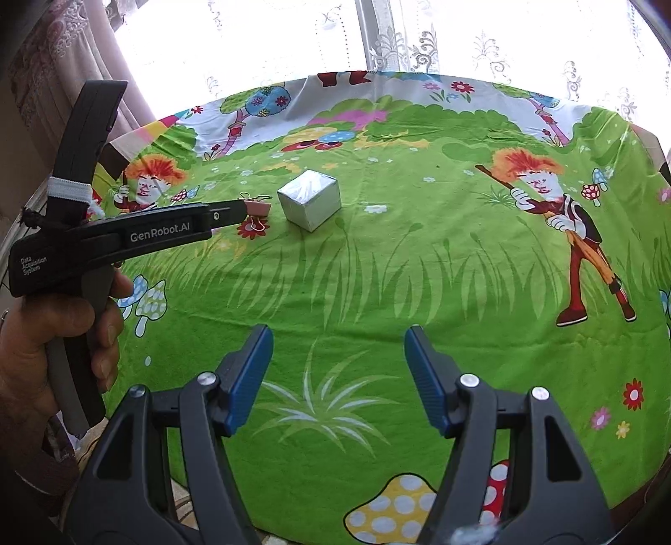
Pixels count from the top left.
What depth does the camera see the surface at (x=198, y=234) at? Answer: In this image, the depth of the surface at (x=198, y=234) is roughly 0.121 m.
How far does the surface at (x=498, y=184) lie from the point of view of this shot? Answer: In camera coordinates, the surface at (x=498, y=184) has a depth of 0.241 m.
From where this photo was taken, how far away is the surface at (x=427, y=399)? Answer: The surface at (x=427, y=399) is at a depth of 0.077 m.
